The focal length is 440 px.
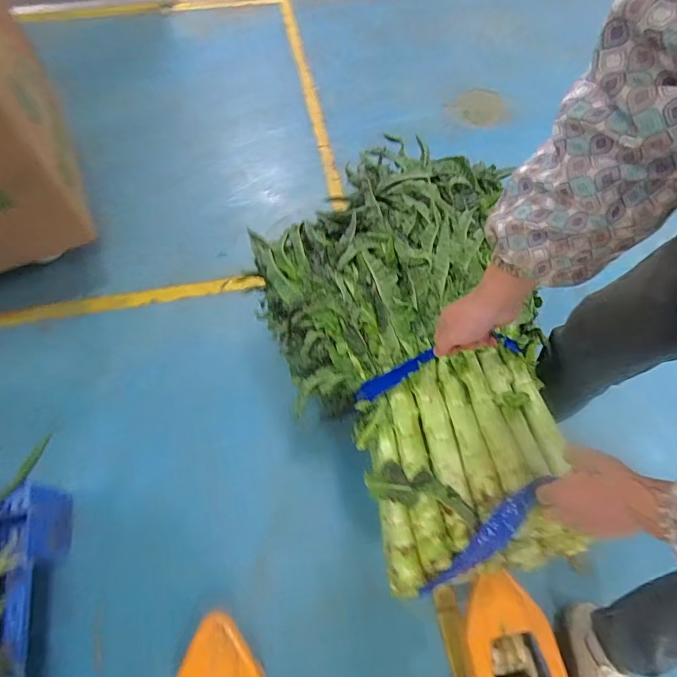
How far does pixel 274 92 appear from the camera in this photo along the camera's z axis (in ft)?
5.638

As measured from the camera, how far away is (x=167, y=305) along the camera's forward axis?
125.4cm

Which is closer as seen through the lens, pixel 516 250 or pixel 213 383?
pixel 516 250

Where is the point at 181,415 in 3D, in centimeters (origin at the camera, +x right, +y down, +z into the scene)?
(-38.2, 18.6, 105.6)

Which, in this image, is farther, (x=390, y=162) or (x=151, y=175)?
(x=151, y=175)

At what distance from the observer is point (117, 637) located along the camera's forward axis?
874 millimetres

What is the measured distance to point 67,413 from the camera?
3.269 feet

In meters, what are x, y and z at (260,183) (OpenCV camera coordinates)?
(-0.265, -0.529, 1.490)

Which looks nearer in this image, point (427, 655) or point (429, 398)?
point (429, 398)

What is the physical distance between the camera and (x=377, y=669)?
870 mm

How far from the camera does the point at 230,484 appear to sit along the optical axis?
3.401ft

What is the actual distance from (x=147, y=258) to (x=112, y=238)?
10.3 cm

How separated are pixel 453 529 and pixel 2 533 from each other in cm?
81.7

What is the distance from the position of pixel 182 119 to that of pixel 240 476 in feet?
4.462

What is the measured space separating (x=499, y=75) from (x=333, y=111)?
2.439 ft

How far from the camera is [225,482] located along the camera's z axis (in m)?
1.038

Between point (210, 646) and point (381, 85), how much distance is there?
1.816m

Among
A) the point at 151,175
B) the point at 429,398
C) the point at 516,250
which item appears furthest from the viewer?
the point at 151,175

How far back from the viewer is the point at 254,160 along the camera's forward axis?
1558mm

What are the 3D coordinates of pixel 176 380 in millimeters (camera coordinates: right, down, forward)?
(-399, 103, 1070)

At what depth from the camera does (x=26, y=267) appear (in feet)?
3.811

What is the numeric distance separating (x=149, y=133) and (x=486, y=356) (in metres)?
1.510

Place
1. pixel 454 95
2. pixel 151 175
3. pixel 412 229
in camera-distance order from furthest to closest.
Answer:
pixel 454 95 > pixel 151 175 > pixel 412 229
